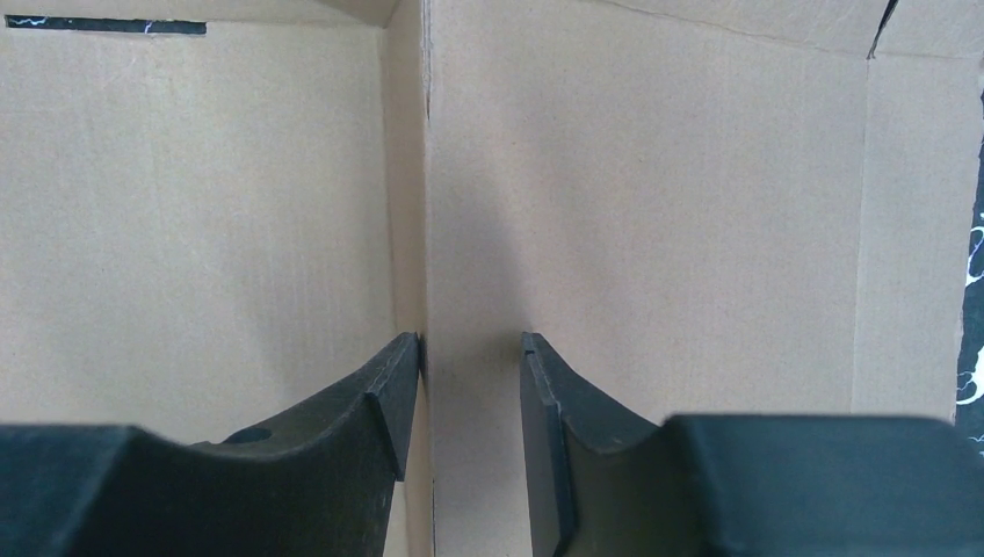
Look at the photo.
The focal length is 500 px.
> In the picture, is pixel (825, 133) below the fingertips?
no
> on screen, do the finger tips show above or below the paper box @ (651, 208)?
below
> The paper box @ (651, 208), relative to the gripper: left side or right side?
right
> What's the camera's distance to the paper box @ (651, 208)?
roughly 162 millimetres
